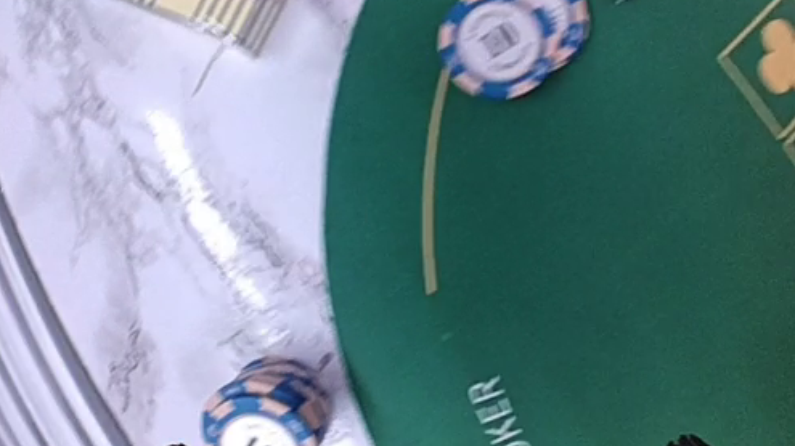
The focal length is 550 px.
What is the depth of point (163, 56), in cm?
20.0
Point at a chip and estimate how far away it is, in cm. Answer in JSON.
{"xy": [497, 42], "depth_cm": 18.2}
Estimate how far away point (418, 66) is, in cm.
19.6
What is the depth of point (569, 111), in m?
0.19
